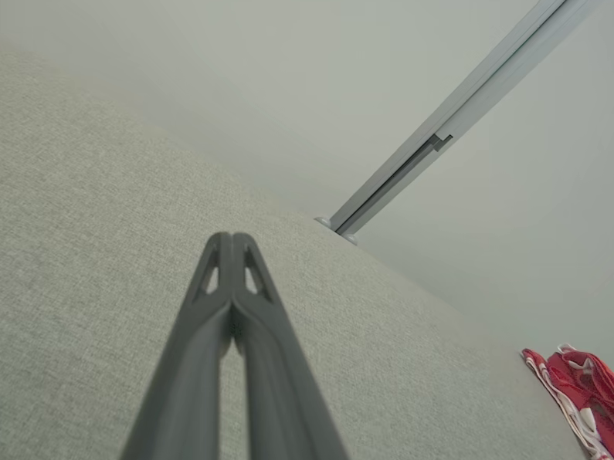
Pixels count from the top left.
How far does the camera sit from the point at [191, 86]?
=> Roughly 66.1 cm.
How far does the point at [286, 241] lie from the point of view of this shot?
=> Roughly 38.5 cm.
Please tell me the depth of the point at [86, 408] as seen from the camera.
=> Roughly 16.6 cm.
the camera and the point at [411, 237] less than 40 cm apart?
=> No.
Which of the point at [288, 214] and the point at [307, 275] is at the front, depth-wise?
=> The point at [307, 275].
